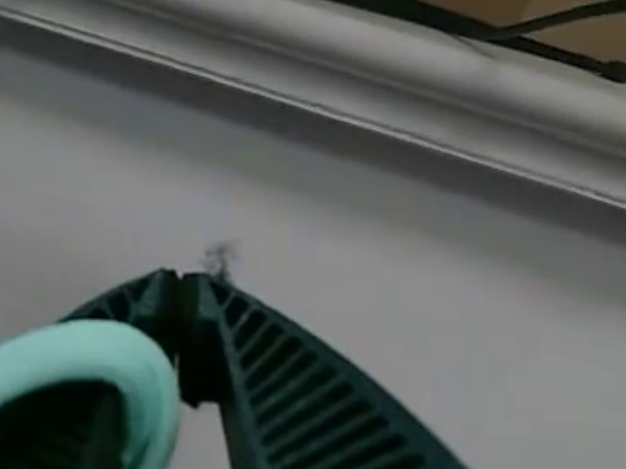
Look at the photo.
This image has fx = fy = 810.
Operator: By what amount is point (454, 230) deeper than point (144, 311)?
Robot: It's 6.2 in farther away.
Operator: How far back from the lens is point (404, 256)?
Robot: That's 11.0 in.
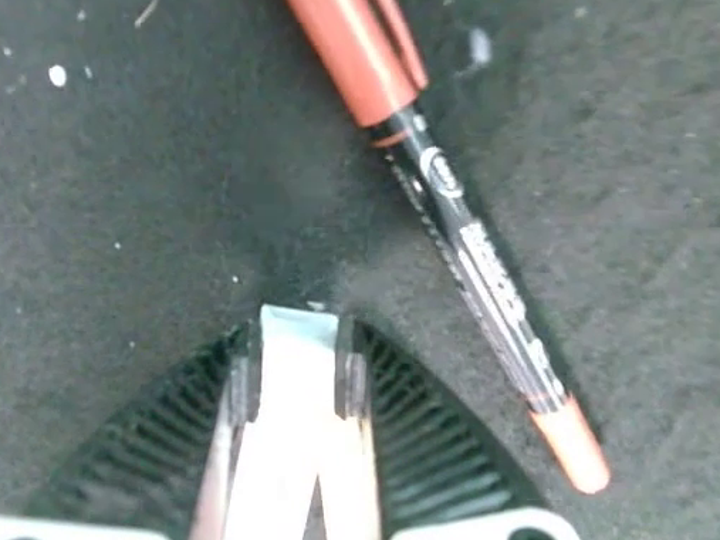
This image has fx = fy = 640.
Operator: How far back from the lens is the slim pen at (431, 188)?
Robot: That's 5.2 in.
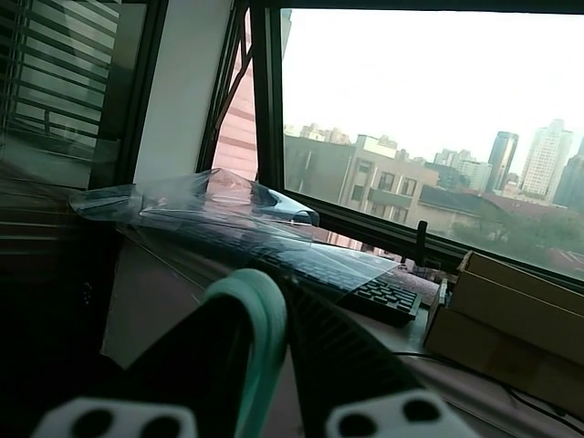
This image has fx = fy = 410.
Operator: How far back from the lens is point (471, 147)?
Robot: That's 30.3 in.
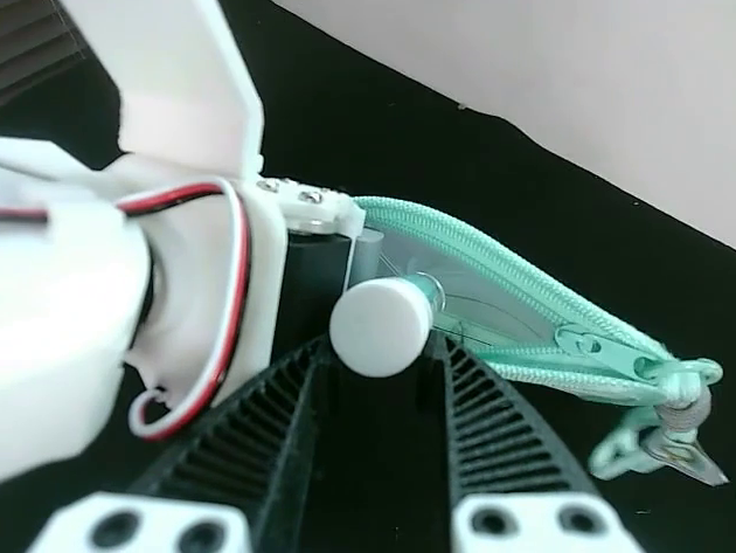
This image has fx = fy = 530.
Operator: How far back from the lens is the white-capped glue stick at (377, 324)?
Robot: That's 5.0 in.
